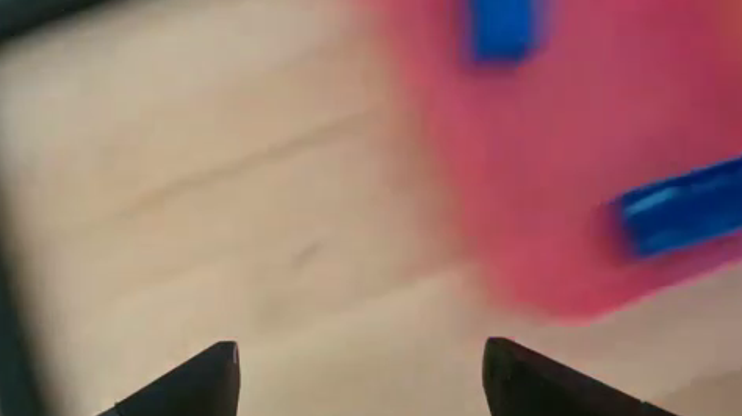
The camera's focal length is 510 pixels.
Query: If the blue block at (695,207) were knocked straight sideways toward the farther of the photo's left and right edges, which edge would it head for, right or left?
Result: left
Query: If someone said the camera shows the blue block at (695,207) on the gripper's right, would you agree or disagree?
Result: agree
